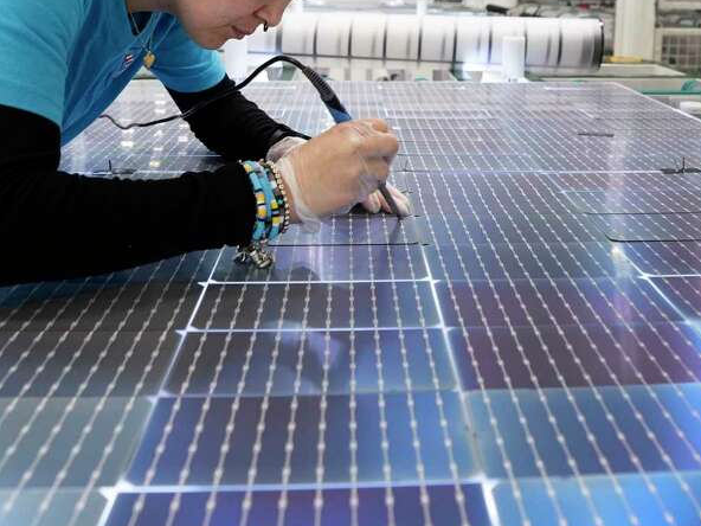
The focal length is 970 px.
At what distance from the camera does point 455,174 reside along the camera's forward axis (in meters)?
1.88

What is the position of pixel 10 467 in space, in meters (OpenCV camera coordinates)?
(-0.27, 0.16, 0.76)

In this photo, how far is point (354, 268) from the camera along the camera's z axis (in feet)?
4.26

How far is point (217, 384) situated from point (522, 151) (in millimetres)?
1331

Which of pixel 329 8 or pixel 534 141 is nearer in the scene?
pixel 534 141

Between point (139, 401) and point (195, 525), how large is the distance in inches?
8.8

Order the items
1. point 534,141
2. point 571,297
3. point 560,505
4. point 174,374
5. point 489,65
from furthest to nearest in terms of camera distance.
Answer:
1. point 489,65
2. point 534,141
3. point 571,297
4. point 174,374
5. point 560,505

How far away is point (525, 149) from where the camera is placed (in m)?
2.12

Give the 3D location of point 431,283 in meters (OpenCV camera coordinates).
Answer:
(0.10, 0.03, 1.24)

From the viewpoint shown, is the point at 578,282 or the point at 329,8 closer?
the point at 578,282

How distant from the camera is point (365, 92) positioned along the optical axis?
300 cm

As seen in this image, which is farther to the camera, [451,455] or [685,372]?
[685,372]

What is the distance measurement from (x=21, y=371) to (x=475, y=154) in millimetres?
1312

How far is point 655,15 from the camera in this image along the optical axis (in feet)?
16.3

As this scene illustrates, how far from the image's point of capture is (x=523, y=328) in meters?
1.08

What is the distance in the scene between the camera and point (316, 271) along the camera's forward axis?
1.28m

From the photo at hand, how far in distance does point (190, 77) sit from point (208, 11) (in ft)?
1.74

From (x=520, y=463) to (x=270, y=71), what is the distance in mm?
3186

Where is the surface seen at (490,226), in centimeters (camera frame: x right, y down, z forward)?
(21, -6, 150)

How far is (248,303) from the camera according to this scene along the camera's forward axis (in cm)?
115

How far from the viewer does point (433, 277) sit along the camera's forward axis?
1263mm

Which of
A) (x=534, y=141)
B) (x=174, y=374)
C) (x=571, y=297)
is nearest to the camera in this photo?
(x=174, y=374)

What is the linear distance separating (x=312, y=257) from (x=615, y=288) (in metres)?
0.40
